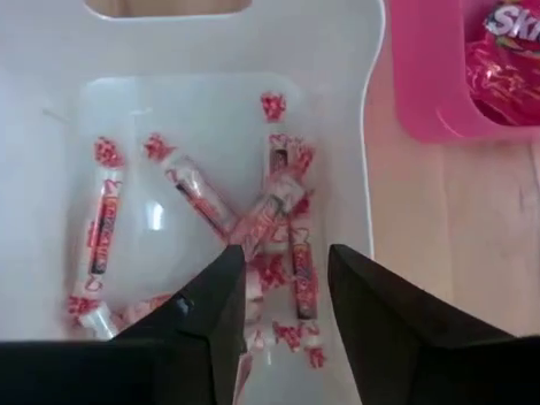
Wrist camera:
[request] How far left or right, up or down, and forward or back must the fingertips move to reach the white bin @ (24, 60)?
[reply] The TCP reaches the white bin after a tool-frame translation of 10.1 cm left, 5.6 cm up and 5.5 cm forward.
